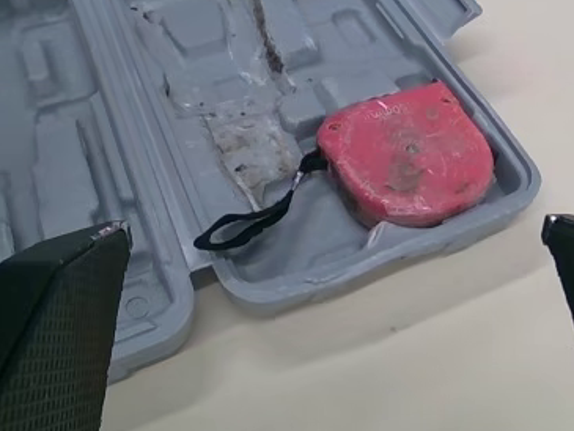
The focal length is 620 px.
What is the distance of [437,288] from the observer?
21.7 centimetres

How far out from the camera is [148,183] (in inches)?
8.54

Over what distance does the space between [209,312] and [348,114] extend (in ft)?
0.29

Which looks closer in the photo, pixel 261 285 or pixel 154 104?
pixel 261 285

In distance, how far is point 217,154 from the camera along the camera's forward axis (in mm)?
234

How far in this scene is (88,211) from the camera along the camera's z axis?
21.3 cm

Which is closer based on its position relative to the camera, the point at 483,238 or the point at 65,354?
the point at 65,354

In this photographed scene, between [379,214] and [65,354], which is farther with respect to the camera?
[379,214]

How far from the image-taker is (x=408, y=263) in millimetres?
223

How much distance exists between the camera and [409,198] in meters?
0.21

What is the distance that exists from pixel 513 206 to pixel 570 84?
0.10 metres

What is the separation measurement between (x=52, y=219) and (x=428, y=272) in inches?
5.20

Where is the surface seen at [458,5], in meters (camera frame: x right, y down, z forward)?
(0.072, -0.088, 0.255)

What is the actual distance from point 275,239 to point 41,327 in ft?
0.49

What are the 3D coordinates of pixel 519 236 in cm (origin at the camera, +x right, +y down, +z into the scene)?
(8.6, 0.8, 23.0)

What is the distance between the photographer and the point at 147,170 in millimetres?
219

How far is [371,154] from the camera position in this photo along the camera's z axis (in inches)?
8.74

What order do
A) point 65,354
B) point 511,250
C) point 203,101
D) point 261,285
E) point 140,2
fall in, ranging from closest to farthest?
point 65,354, point 261,285, point 511,250, point 203,101, point 140,2

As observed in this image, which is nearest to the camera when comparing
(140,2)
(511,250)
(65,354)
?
(65,354)

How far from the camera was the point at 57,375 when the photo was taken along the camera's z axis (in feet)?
0.24

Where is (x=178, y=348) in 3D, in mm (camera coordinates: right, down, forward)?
(-35, 43, 203)

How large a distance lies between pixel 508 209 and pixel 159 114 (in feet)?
0.44

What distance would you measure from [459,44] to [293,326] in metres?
0.16
